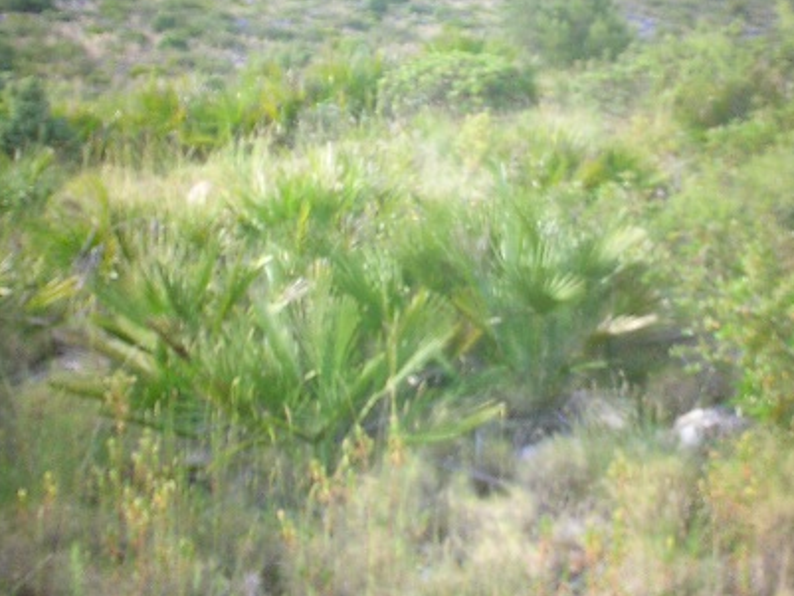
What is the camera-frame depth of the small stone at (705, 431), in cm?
376.2
